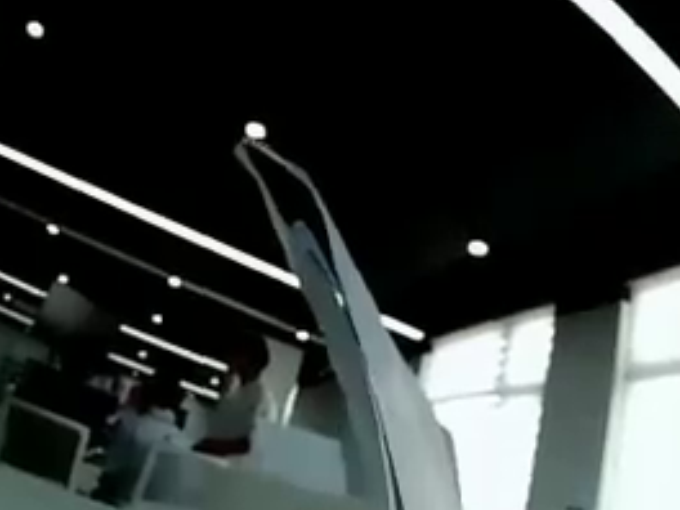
What is the Euclidean distance between the surface at <670, 68> and the surface at <673, 315>?
Straight-line distance, the surface at <670, 68> to the surface at <673, 315>: 175cm.
Is the surface at <670, 68> at a shallower depth than the surface at <601, 367>? (Y/N)
Y
Camera-to-surface at <168, 346> range?
Relative to the camera, the surface at <168, 346> sits at a depth of 584cm.
At what distance from the camera does the surface at <652, 112> appear?
From the lens, the surface at <652, 112> is about 244cm away.
Estimate the true distance between the surface at <604, 439> and the surface at <652, 112>.
In the real scene, the surface at <604, 439> and the surface at <652, 112> are separated by 192cm, point to point.
Of the two, the surface at <604, 439> and the surface at <475, 382>, which is closest to the camera?
Measured from the camera, the closer of the surface at <604, 439> and the surface at <475, 382> is the surface at <604, 439>.
Quick one: depth of the surface at <673, 315>?
Relative to the camera, the surface at <673, 315> sits at a depth of 279cm.
How far does the surface at <475, 382> sit from the surface at <168, 346>?
Between the surface at <168, 346> and the surface at <475, 382>, the distance is 342cm.
